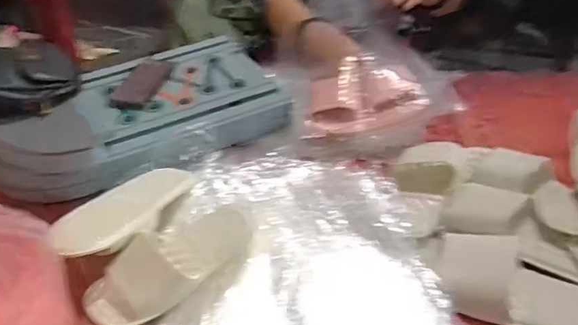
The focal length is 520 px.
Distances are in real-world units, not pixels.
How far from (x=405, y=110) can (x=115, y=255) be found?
516mm

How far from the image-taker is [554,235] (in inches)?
28.17

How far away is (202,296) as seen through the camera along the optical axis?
63.8cm

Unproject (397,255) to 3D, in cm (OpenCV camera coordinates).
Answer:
(13.1, 11.7, 66.2)

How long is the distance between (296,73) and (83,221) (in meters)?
0.55

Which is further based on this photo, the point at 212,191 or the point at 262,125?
the point at 262,125

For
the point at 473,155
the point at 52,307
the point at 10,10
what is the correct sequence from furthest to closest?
the point at 10,10
the point at 473,155
the point at 52,307

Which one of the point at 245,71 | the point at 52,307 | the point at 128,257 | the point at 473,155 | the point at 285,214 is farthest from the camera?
the point at 245,71

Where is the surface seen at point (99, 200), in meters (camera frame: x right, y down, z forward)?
(-0.269, 0.054, 0.707)

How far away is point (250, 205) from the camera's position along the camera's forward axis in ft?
2.44

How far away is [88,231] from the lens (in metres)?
0.66

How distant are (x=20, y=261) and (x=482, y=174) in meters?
0.62

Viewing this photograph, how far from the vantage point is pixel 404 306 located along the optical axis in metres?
0.61

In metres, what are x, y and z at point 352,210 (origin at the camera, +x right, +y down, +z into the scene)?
(0.082, 0.066, 0.715)

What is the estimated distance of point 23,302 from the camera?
0.49m

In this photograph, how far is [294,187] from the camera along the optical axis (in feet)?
2.58

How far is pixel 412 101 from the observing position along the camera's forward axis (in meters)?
0.89

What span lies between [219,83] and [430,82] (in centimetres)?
35.7

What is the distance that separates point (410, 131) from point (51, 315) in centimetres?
63.1

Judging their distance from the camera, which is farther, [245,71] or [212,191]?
[245,71]

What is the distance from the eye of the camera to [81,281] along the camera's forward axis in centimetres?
66.8

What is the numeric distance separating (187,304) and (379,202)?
0.29 meters

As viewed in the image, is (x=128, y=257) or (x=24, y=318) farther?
(x=128, y=257)
